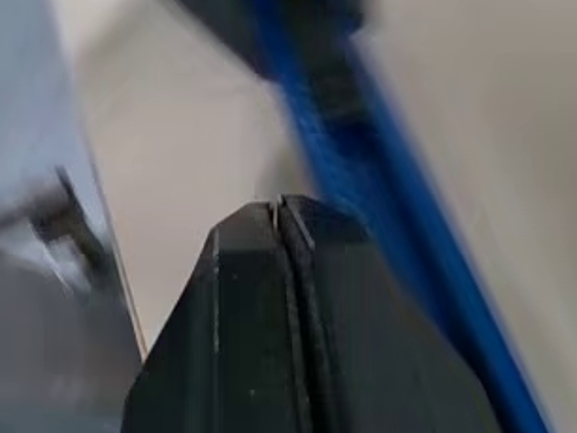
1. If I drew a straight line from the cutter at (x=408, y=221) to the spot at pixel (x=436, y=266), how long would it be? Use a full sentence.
The cutter at (x=408, y=221) and the spot at pixel (x=436, y=266) sit about 0.7 cm from each other.
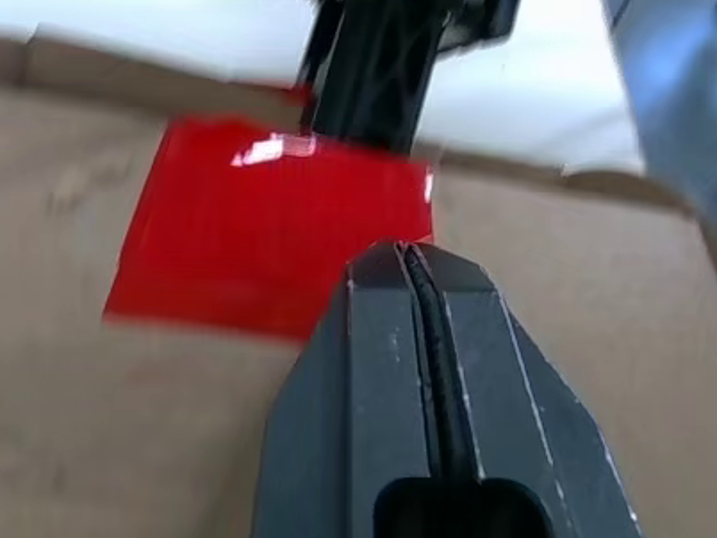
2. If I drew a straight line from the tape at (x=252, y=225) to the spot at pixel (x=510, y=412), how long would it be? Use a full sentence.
The tape at (x=252, y=225) and the spot at pixel (x=510, y=412) sit about 6.3 cm from each other.
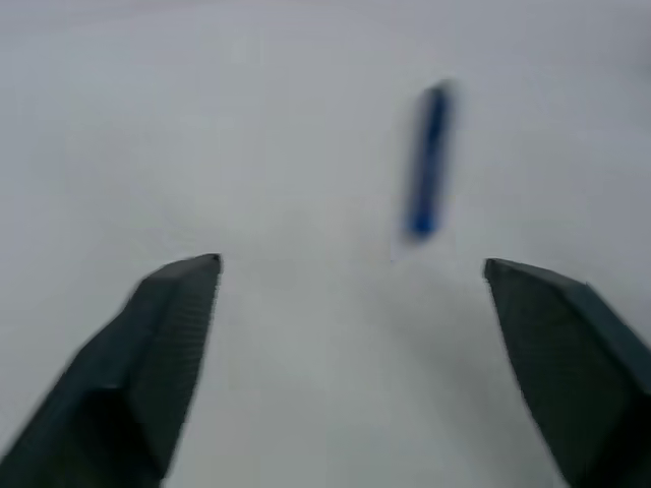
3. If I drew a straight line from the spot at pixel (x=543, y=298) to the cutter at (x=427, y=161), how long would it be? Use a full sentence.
The spot at pixel (x=543, y=298) and the cutter at (x=427, y=161) sit about 14.2 cm from each other.
